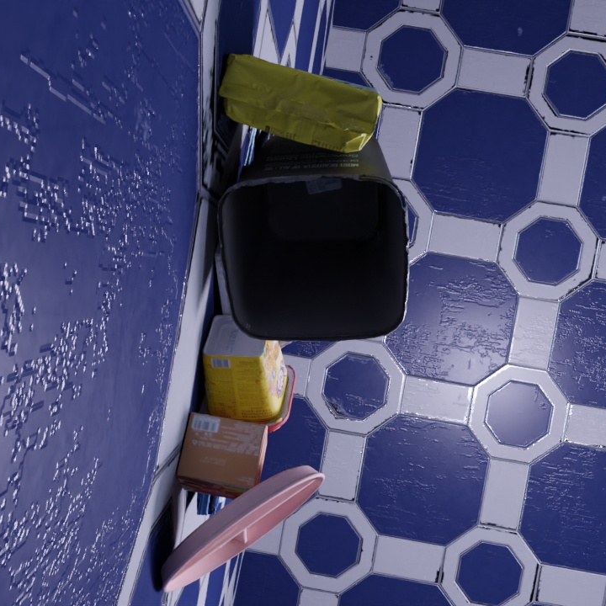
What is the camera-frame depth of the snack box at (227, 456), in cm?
92.9
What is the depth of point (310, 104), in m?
0.804
